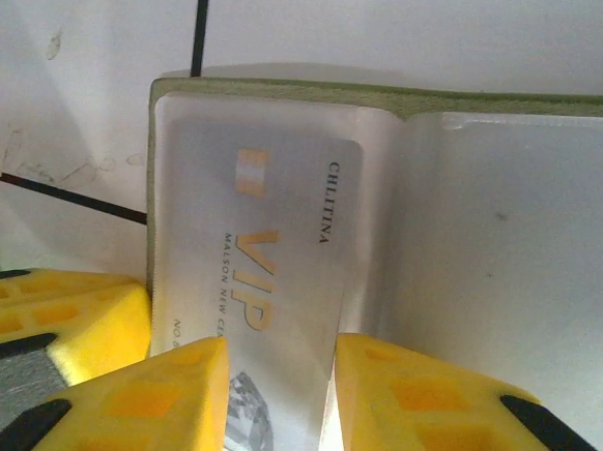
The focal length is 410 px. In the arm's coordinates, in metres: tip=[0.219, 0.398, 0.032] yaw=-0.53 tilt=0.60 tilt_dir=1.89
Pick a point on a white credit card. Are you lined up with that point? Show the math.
White credit card: at (258, 205)
Where the gripper would land, going straight down: (291, 347)
Gap right in the image ≈ -0.007 m
Gap up in the image ≈ 0.034 m
Image right, in the arm's axes = (cos(yaw), sin(yaw)) = (cos(-0.53), sin(-0.53)) = (0.863, -0.506)
Image up, in the arm's axes = (-sin(yaw), cos(yaw)) = (0.506, 0.863)
Move = gap right · image right + gap up · image up = -0.007 · (0.863, -0.506) + 0.034 · (0.506, 0.863) = (0.011, 0.033) m
Target = tip + move = (0.219, 0.398) + (0.011, 0.033) = (0.230, 0.431) m
Distance to move = √(0.011² + 0.033²) = 0.035 m
Lined up (within 0.02 m)? 0.035 ≥ 0.02, so no
